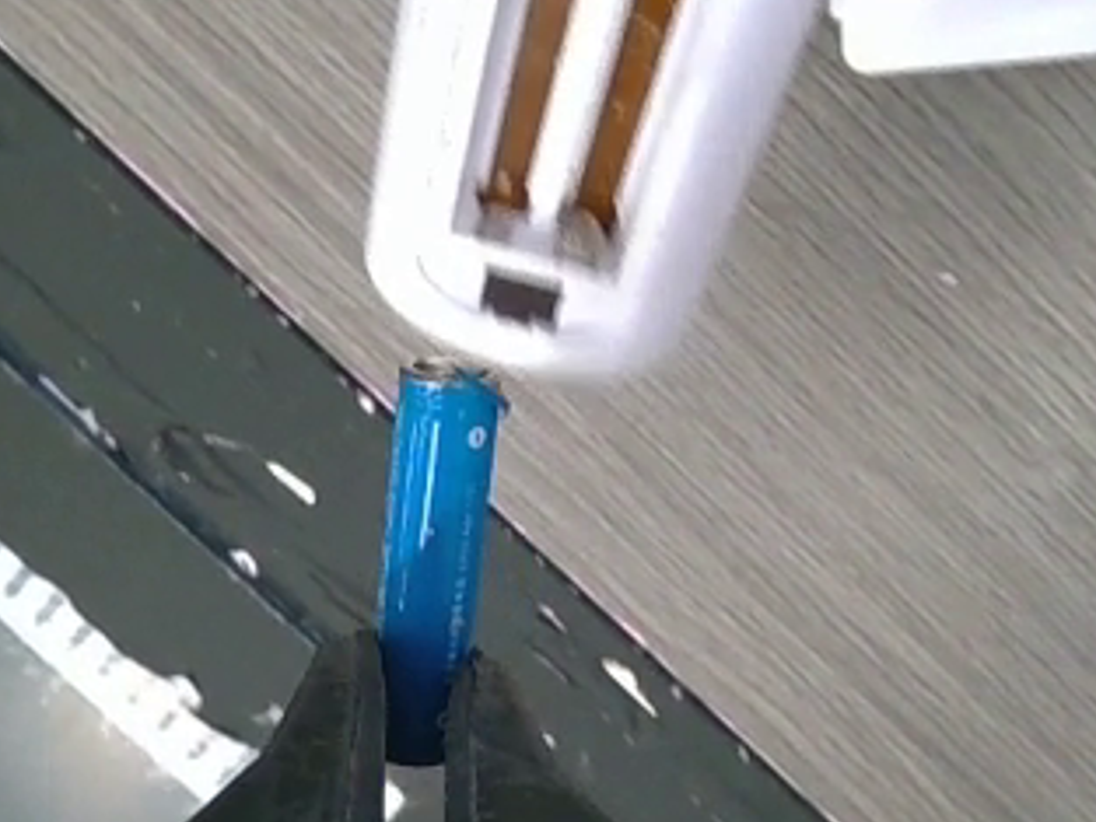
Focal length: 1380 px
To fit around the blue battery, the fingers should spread 0.010 m.
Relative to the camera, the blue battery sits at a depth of 0.135 m.
